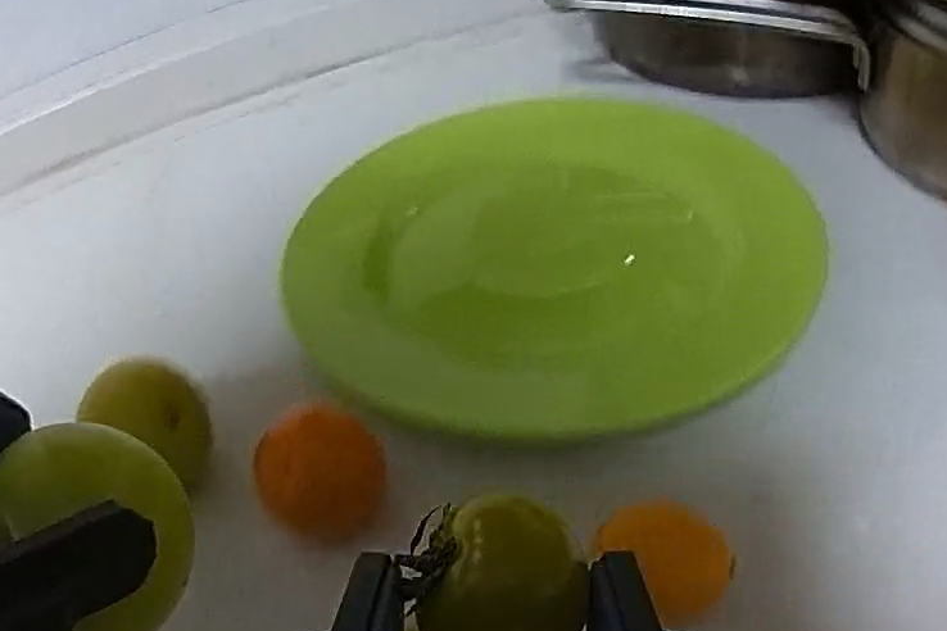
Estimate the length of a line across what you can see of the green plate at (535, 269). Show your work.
True size ~ 21.5 cm
Edges: (282, 269), (825, 269)
Size in pixels = 825 - 282 = 543 px
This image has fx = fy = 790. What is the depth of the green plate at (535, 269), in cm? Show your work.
Distance = focal length * true size / size in pixels = 790 * 21.5 / 543 = 31.3 cm
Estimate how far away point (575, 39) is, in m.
0.503
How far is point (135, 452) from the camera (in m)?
0.143
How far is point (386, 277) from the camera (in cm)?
32.3
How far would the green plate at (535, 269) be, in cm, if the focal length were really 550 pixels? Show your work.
Distance = focal length * true size / size in pixels = 550 * 21.5 / 543 = 21.8 cm
